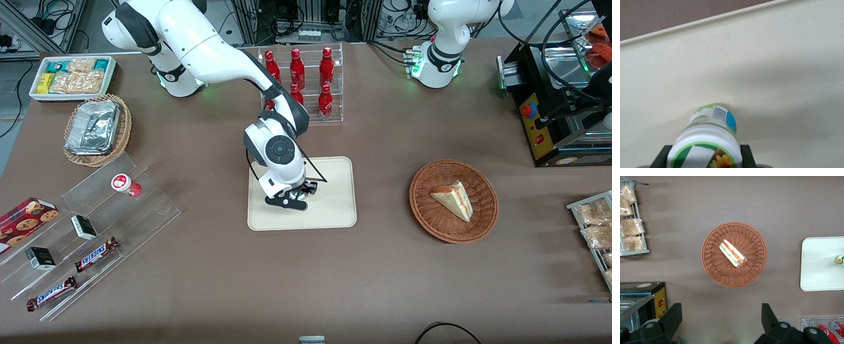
Let me know the depth of pixel (759, 129).
1: 112 mm
2: 160 mm
3: 324 mm
4: 227 mm
=> 4: 227 mm
Any idea how far the cream tray @ (797, 65) is from pixel (624, 26)?
1: 196 mm
2: 80 mm
3: 125 mm
4: 51 mm
=> 1: 196 mm
Length of the straight line joining pixel (620, 111) and the green gum @ (707, 158)?
1: 232 mm
2: 153 mm
=> 2: 153 mm
How far apart are pixel (705, 100) and pixel (769, 28) in real space, point to point?
1: 160 mm
2: 70 mm
3: 46 mm
4: 106 mm
=> 4: 106 mm
How far do you reckon pixel (759, 129) is from pixel (789, 26)?
1: 119 mm
2: 76 mm
=> 1: 119 mm
Tell which is farther away: the green gum @ (707, 158) or pixel (624, 26).
1: pixel (624, 26)
2: the green gum @ (707, 158)
=> 1: pixel (624, 26)
Depth reading at the cream tray @ (797, 65)?
1: 215 mm
2: 124 mm
=> 1: 215 mm
